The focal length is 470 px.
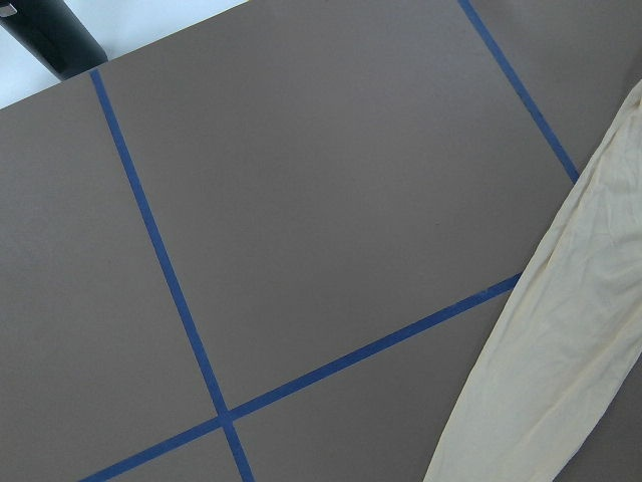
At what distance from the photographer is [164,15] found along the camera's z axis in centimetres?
64.3

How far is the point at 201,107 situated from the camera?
0.497 meters

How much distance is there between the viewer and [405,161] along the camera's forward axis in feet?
1.543

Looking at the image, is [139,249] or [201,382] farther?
[139,249]

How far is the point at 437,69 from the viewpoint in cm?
49.1

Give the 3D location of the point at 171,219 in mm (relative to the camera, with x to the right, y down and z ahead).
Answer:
(-152, -25, 471)

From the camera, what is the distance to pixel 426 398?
0.420 metres

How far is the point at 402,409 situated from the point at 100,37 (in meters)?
0.617

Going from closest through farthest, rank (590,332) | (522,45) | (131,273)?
(590,332) → (131,273) → (522,45)

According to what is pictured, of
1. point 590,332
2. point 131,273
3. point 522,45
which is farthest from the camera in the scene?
point 522,45

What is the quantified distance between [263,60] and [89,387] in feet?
1.224

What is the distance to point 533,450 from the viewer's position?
40.1 cm

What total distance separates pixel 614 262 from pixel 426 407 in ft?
0.726

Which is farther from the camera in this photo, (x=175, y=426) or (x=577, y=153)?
(x=577, y=153)

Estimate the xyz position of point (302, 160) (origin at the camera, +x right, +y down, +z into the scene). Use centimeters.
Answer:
(-2.0, -8.5, 47.7)

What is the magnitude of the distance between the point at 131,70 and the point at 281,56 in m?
0.165

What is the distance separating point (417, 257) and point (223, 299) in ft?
0.628

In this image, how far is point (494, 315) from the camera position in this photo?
43.2 cm

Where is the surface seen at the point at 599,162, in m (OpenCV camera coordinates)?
(0.271, -0.080, 0.455)

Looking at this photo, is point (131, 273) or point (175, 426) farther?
point (131, 273)

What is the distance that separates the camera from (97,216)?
476 millimetres

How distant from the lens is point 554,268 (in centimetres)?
43.5

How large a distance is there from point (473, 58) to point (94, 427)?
0.523 m
